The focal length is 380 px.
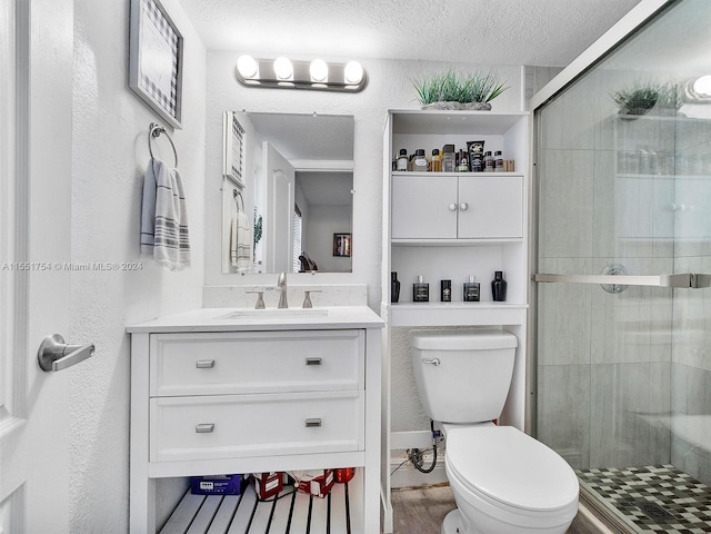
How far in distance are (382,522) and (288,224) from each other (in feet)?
4.73

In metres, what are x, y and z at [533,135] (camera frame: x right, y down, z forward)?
(0.89, -0.66, 1.92)

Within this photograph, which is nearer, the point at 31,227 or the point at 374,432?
the point at 31,227

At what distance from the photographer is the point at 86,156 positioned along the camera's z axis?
3.52ft

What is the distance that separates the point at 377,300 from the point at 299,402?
82 centimetres

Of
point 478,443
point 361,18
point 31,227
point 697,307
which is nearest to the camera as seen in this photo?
point 31,227

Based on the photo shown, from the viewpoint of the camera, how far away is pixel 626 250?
1.39 meters

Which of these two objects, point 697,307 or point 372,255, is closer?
point 697,307

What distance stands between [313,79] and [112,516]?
79.0 inches

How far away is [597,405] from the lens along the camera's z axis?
1565mm

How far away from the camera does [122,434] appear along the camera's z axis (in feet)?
4.17

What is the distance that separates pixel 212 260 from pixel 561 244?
5.58ft

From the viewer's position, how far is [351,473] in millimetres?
1848

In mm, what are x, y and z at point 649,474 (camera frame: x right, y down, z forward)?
(1035, 730, 1354)

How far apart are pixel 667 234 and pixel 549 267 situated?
600mm

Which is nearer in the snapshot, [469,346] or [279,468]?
[279,468]

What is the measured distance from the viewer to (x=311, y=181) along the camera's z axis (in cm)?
203

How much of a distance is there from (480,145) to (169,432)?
182 cm

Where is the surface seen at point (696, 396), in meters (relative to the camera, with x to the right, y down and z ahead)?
(1.08, 0.41, 1.22)

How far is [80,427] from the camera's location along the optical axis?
3.49 feet

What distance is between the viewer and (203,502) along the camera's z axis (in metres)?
1.68

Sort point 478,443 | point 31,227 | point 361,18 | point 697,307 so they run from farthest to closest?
point 361,18
point 478,443
point 697,307
point 31,227

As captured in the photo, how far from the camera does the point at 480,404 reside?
1.76 metres
